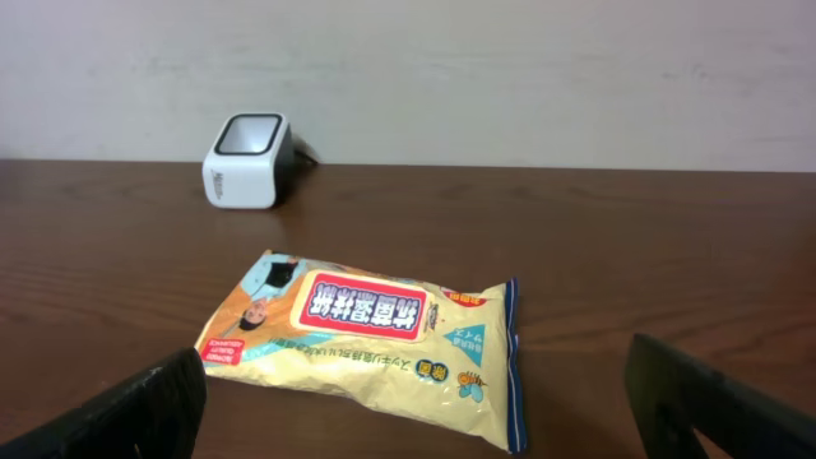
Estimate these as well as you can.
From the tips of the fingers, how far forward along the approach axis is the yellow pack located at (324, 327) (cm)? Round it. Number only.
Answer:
15
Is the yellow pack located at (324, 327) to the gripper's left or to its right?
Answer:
left
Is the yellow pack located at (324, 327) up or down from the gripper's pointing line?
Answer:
down
